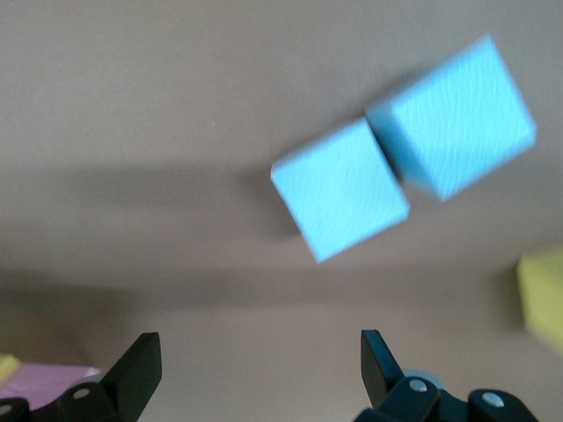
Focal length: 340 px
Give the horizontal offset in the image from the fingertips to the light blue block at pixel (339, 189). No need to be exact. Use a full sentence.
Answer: The off-center distance of the light blue block at pixel (339, 189) from the gripper centerline is 4 cm right.
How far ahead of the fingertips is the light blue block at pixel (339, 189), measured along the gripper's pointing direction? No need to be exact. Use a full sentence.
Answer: The approach depth from the fingertips to the light blue block at pixel (339, 189) is about 3 cm.
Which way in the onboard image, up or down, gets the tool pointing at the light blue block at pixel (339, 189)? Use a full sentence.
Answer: In my own camera frame, to point at the light blue block at pixel (339, 189) I have to go up.
